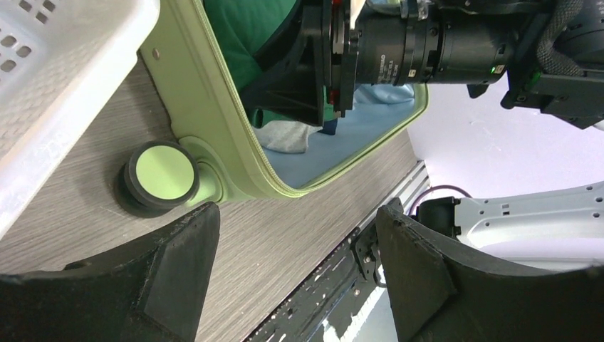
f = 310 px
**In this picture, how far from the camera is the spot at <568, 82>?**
About 7.2 inches.

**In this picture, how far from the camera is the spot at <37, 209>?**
About 8.5 inches.

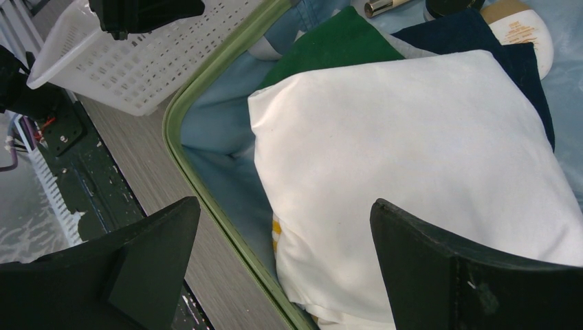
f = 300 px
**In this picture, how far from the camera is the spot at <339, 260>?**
About 9.1 inches.

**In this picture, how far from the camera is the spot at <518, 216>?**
About 8.3 inches.

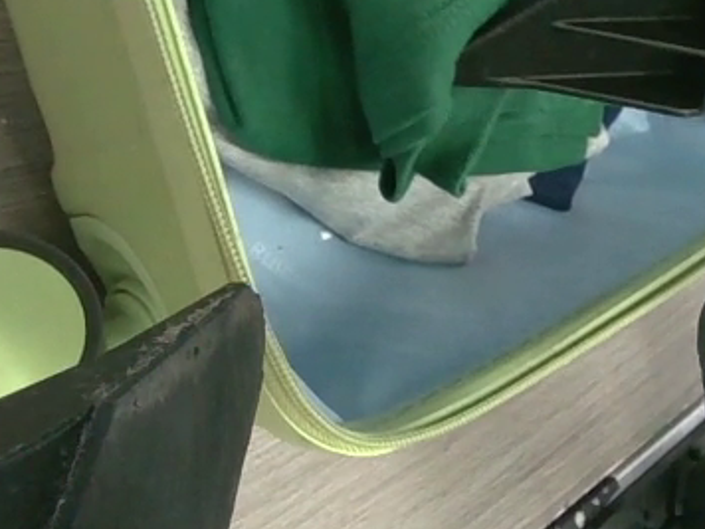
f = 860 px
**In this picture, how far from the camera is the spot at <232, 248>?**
About 7.9 inches.

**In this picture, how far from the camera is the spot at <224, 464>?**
About 5.3 inches.

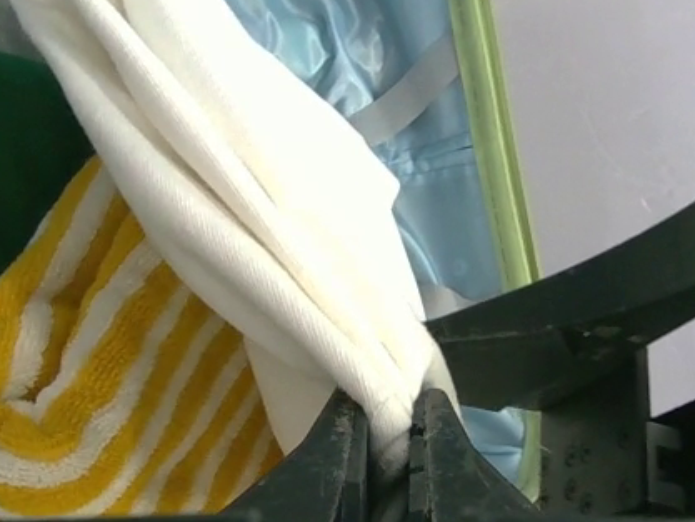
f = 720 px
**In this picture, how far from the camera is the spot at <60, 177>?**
About 9.7 inches.

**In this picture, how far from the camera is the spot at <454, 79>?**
About 16.3 inches.

